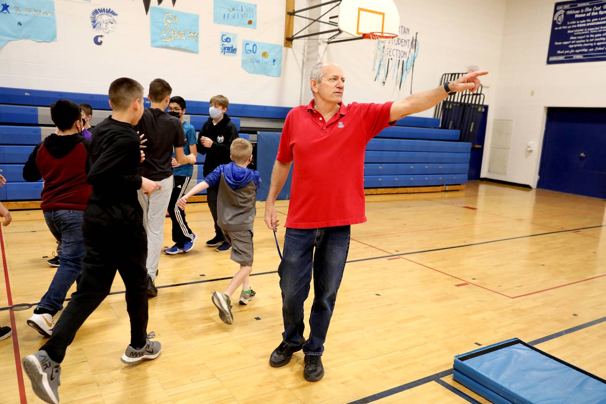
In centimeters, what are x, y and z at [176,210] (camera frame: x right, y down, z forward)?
(-119, 8, 431)

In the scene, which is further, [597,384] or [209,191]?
[209,191]

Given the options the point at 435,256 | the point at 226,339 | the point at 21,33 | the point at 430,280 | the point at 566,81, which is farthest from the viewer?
the point at 566,81

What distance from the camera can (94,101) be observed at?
6.28m

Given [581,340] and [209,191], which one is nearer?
[581,340]

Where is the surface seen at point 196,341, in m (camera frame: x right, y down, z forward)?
(-0.65, 0.85, 2.77)

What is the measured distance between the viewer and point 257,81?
8.21m

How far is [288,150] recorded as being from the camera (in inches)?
96.6

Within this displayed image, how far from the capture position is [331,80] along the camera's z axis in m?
2.27

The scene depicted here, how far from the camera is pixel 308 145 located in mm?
2279

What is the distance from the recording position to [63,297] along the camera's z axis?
2781mm

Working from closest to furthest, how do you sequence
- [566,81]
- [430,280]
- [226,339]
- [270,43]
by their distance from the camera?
[226,339] → [430,280] → [270,43] → [566,81]

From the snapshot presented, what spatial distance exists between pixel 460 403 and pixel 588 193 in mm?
10227

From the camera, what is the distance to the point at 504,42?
474 inches

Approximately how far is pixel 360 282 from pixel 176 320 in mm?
1658

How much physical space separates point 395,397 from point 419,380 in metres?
0.25

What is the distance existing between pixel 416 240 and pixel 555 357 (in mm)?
3011

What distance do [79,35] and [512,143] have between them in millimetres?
10236

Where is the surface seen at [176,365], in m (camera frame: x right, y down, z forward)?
(-0.69, 0.89, 2.48)

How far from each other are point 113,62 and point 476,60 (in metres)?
8.82

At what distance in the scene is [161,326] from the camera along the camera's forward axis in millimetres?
2936

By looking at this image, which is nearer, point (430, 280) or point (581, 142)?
point (430, 280)

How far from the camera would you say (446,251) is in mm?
5199
